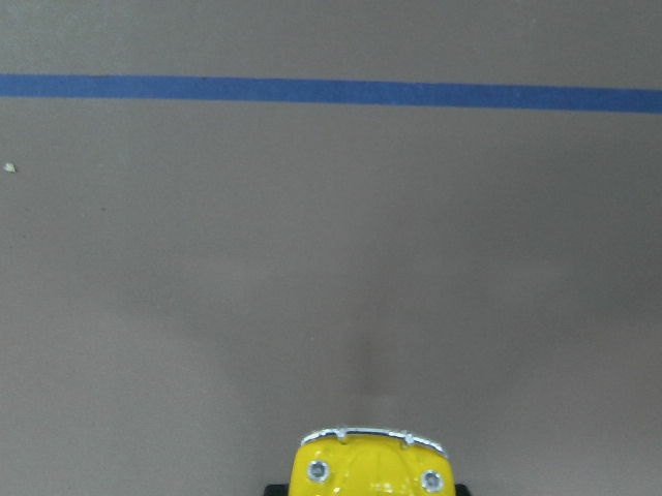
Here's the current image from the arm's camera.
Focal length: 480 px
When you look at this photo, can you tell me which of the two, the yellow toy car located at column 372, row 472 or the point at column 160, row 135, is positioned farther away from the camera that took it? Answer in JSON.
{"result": "point at column 160, row 135"}
